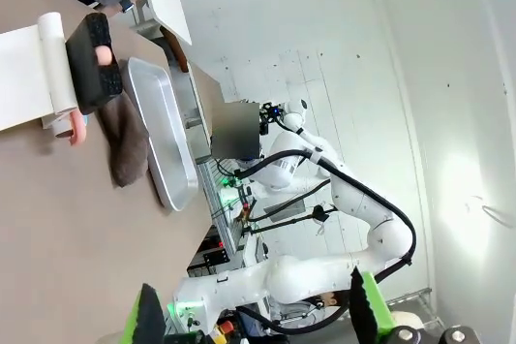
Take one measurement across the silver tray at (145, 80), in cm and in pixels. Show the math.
True span ≈ 37.0 cm
Edge pixels: (140, 59), (185, 207)
Span in the image = sqrt((185 - 140)^2 + (207 - 59)^2) = 155 px
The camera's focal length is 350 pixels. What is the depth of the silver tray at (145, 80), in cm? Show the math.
Distance = focal length * true span / span in the image = 350 * 37.0 / 155 = 83.5 cm
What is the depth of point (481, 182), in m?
2.474
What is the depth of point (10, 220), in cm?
29.7
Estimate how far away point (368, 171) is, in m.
3.870
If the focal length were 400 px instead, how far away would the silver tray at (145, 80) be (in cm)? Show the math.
Distance = focal length * true span / span in the image = 400 * 37.0 / 155 = 95.5 cm
